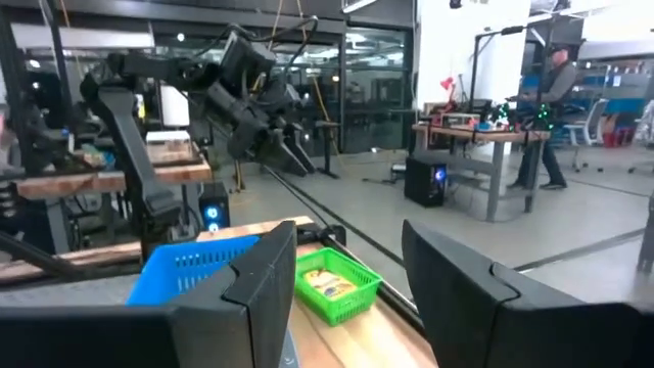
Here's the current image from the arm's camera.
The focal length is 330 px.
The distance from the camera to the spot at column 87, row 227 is 2.54 metres.
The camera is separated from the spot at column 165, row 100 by 2.23 metres.
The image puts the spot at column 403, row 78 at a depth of 5.53 metres.
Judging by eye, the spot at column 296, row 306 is 0.57 metres from the camera.
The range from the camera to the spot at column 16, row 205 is 1.46 metres.
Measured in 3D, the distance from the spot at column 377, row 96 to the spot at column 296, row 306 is 5.23 metres.
